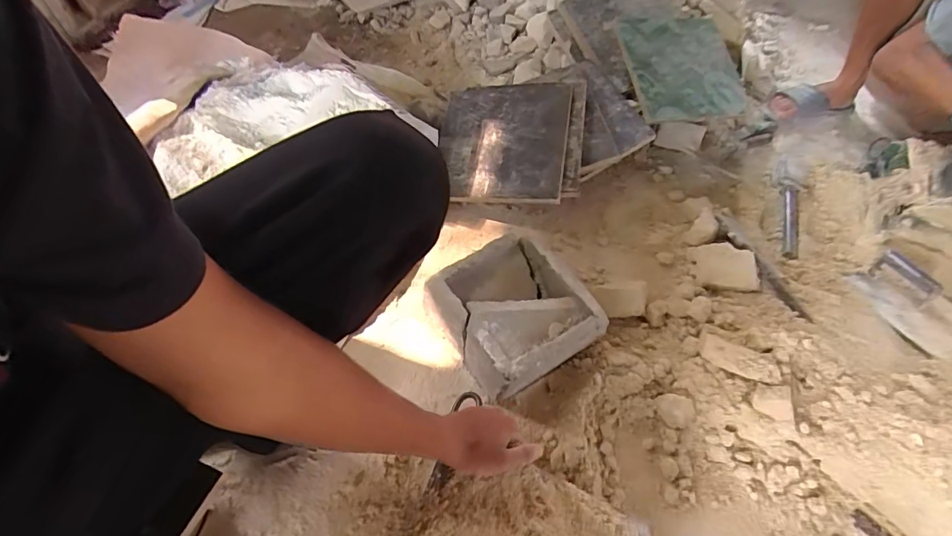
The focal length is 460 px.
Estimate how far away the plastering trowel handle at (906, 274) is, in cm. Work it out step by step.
Edges: (877, 261), (943, 290)
Real size ≈ 12.8 cm
Size in the image = sqrt((943 - 877)^2 + (290 - 261)^2) = 72 px
Depth = focal length * real size / size in the image = 460 * 12.8 / 72 = 81.8 cm
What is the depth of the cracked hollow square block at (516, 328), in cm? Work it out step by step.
Edges: (463, 366), (584, 285)
Real size ≈ 22.7 cm
Size in the image = sqrt((584 - 463)^2 + (366 - 285)^2) = 146 px
Depth = focal length * real size / size in the image = 460 * 22.7 / 146 = 71.5 cm
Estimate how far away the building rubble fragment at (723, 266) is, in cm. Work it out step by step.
Edges: (690, 270), (758, 270)
Real size ≈ 12.0 cm
Size in the image = 758 - 690 = 68 px
Depth = focal length * real size / size in the image = 460 * 12.0 / 68 = 81.2 cm
